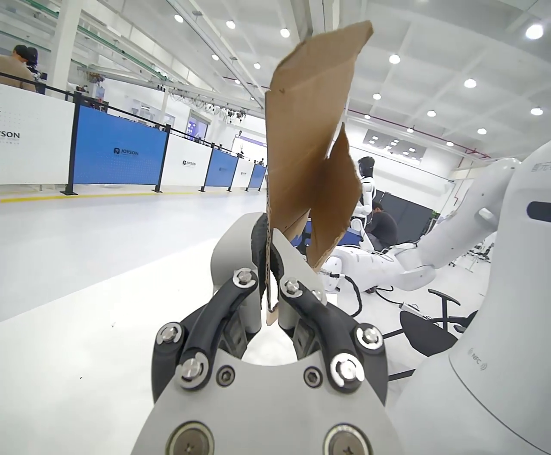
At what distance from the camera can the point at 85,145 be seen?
7.671 ft

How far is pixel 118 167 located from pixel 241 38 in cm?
432.4

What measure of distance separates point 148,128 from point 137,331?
3.540 meters

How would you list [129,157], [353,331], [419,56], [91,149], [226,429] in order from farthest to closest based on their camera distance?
[419,56]
[129,157]
[91,149]
[353,331]
[226,429]

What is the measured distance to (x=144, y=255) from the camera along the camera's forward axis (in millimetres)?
1825

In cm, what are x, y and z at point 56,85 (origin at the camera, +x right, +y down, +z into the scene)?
(-224.3, -156.4, 194.0)

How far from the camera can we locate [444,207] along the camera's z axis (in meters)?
5.973

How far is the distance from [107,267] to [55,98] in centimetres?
192.8

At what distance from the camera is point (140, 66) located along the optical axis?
16.197ft

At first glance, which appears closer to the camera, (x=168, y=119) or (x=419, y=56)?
(x=419, y=56)

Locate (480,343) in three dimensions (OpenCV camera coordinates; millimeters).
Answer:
(319, 166, 281)

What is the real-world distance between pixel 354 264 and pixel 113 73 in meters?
6.739

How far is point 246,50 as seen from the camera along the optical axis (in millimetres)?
5001

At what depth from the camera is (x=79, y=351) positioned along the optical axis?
324mm

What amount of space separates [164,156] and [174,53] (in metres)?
3.728

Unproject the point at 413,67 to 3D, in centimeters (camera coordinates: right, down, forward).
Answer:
(306.9, -350.4, 403.4)

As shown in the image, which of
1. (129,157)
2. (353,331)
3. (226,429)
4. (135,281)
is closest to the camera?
(226,429)

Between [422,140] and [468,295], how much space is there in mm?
4710

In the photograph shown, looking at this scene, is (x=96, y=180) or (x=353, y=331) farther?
(x=96, y=180)

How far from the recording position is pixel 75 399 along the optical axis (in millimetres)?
260

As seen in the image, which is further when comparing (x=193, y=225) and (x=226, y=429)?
(x=193, y=225)

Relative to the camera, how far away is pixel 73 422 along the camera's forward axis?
0.235m

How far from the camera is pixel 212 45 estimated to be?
4.400 metres
